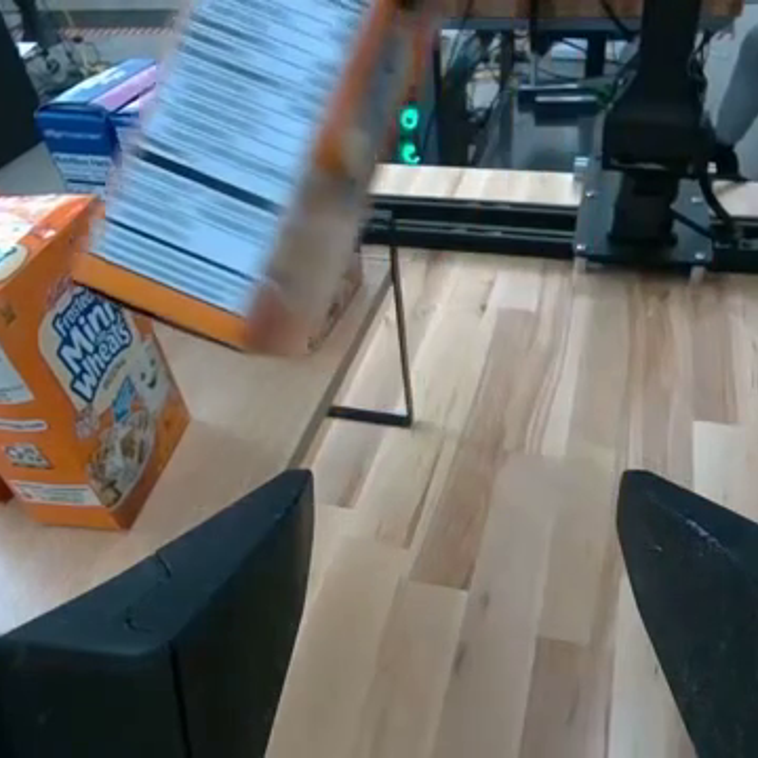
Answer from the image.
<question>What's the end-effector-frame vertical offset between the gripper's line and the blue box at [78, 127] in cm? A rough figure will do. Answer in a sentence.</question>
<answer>In the gripper frame, the vertical correction needed to align with the blue box at [78, 127] is 6 centimetres up.</answer>
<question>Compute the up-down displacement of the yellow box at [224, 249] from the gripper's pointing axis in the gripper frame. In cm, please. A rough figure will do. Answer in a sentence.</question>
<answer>Measured in the wrist cam image, the yellow box at [224, 249]'s vertical distance from the end effector's aim line is 3 centimetres up.</answer>
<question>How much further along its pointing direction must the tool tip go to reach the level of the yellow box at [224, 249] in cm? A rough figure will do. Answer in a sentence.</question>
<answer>Measured along the approach axis, the fingertips are short of the yellow box at [224, 249] by 6 centimetres.</answer>
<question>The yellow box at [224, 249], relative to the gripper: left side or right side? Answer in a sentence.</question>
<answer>To reach the yellow box at [224, 249], the hand has to go left.</answer>
